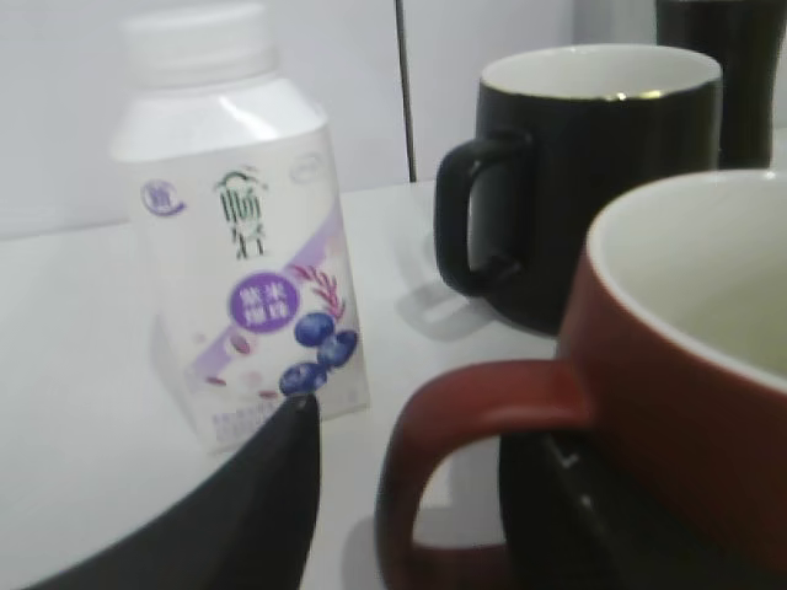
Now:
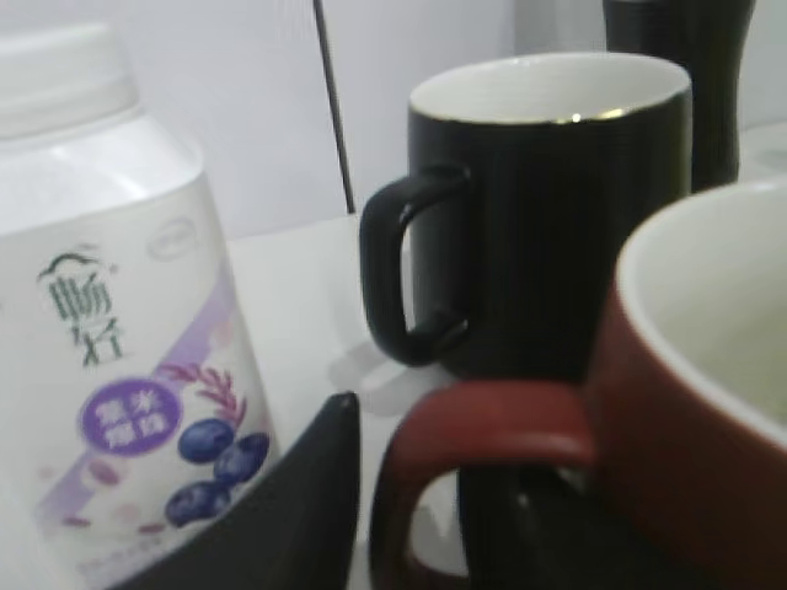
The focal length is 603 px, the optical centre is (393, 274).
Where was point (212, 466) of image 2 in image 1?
[316, 350]
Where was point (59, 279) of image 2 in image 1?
[227, 190]
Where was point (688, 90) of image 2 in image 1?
[718, 79]
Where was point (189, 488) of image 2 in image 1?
[298, 366]
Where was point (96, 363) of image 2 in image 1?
[245, 257]
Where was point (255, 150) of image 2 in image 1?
[333, 121]
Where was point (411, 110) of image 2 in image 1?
[482, 84]
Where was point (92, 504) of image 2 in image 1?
[229, 368]
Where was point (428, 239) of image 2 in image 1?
[491, 193]
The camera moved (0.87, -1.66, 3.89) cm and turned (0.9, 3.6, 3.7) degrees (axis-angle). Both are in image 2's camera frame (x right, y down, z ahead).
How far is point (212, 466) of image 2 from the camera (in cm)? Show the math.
In image 1: (316, 350)
Lens distortion: small
Without the rotation = (316, 350) rotated by (-0.9, -3.6, -3.7) degrees = (282, 367)
Disparity in y = 367 - 466 = -99 px
Pixels from centre = 367 - 274 = 93 px
Depth = (focal length * move down - pixels from centre * move ahead) / disparity = (603 * (-1.66) - 93 * 3.89) / (-99) = (-1000.98 - 361.77) / (-99) = -1362.75 / (-99) = 13.8 cm
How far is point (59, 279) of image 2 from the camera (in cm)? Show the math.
In image 1: (227, 190)
Lens distortion: small
Without the rotation = (227, 190) rotated by (-0.9, -3.6, -3.7) degrees = (181, 210)
Disparity in x = 181 - 59 = 122 px
Pixels from centre = 181 - 393 = -212 px
Depth = (focal length * move right - pixels from centre * move ahead) / disparity = (603 * 0.87 - (-212) * 3.89) / 122 = (524.61 - (-824.68)) / 122 = 1349.29 / 122 = 11.1 cm
